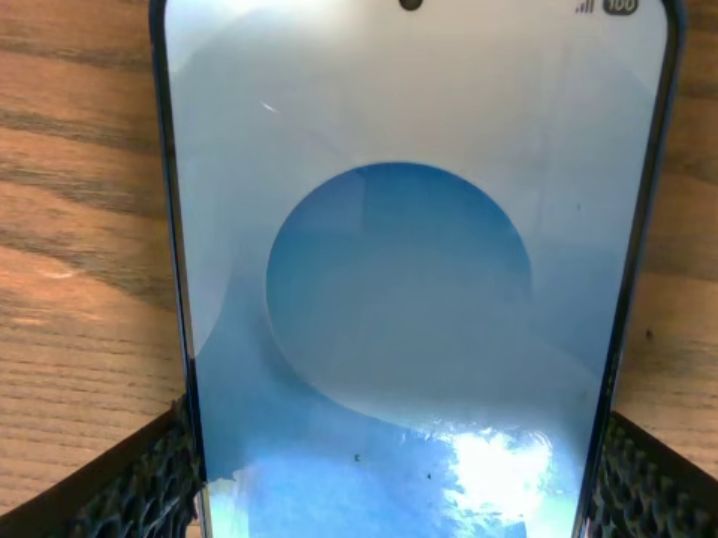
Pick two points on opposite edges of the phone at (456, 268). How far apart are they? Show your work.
Real span ≈ 7.4 cm
Edges: (175, 268), (634, 268)
Span in pixels = 634 - 175 = 459 px
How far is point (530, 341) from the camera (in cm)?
8.0
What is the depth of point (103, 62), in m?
0.079
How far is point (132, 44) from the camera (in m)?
0.078
